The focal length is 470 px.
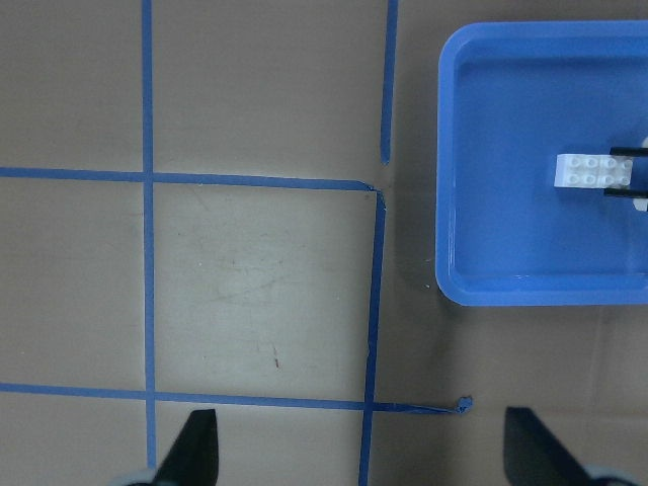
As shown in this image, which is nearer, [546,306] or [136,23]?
[136,23]

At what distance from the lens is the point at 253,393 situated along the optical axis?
0.514 metres

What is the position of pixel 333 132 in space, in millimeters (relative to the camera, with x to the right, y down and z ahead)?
(5, -111, 470)

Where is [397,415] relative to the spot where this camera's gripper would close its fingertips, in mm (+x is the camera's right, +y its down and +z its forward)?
(64, 132, 353)

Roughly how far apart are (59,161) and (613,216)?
569 mm

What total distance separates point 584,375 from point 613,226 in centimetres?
16.2

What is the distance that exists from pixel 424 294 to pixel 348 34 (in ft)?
0.891

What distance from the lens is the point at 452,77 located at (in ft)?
1.409

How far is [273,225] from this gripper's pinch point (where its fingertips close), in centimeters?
34.1

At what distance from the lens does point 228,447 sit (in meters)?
0.524

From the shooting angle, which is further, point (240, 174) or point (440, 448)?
point (440, 448)

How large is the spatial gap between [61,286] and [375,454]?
388 millimetres

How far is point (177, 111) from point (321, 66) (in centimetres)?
15.1

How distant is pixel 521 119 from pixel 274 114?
0.804 ft

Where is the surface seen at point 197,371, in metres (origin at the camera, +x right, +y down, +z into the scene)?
(-0.142, 0.141, 0.511)

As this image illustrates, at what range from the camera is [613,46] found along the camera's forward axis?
1.446 ft

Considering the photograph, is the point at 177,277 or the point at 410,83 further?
the point at 177,277

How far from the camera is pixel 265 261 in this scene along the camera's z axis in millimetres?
491

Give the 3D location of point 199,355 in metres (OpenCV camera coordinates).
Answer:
(-0.140, 0.123, 0.509)

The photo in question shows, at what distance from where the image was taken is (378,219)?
1.580 ft

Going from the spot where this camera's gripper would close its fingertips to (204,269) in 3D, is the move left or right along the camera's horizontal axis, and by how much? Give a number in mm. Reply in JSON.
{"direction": "left", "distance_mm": 143}

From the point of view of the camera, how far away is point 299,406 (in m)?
0.515

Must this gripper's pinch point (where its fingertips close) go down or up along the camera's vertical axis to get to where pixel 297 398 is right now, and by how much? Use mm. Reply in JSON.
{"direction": "down", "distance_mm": 113}

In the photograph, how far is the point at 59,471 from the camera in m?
0.533

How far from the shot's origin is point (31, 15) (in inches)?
18.09
